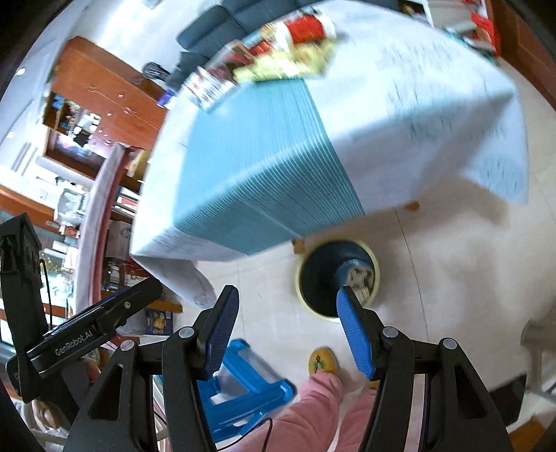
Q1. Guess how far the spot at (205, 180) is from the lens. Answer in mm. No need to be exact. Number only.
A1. 248

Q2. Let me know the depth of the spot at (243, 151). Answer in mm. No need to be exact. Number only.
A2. 225

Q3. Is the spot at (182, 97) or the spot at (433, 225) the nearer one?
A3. spot at (182, 97)

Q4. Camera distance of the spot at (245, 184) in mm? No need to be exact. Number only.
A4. 219

